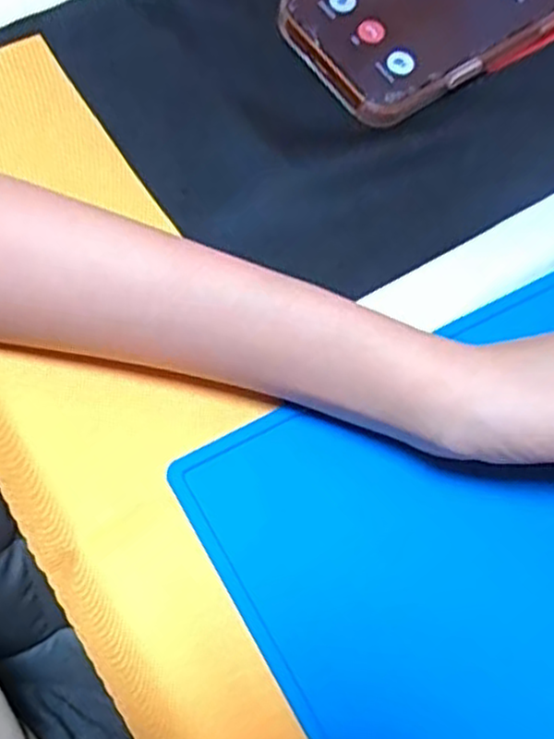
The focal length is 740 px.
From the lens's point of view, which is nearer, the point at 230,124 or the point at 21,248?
the point at 21,248

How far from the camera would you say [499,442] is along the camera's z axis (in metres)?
0.254

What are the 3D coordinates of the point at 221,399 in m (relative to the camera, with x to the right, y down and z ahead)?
(-0.023, 0.012, 0.293)

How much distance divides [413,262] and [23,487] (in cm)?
18.9

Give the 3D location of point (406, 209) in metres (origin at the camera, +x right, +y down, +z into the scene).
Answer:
(0.055, -0.068, 0.346)

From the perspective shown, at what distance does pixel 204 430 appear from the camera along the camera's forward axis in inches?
11.28

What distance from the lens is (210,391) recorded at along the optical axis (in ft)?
0.963

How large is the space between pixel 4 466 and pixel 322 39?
0.243 metres

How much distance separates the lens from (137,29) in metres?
0.373

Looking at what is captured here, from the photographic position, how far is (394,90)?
0.360 m

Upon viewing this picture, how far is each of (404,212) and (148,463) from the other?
160mm

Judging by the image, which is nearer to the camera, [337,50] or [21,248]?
[21,248]

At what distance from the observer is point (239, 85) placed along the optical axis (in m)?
0.369

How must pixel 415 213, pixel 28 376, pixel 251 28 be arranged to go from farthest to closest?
pixel 251 28
pixel 415 213
pixel 28 376

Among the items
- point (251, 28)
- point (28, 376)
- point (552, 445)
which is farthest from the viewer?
point (251, 28)

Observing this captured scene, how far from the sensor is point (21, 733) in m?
0.377

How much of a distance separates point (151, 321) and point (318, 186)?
0.125 metres

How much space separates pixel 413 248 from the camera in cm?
33.8

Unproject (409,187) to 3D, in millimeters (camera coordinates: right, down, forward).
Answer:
(57, -78, 351)

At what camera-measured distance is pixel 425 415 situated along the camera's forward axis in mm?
259

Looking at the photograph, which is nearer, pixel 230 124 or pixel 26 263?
pixel 26 263

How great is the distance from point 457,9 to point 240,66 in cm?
10.3

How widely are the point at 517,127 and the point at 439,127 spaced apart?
0.120 feet
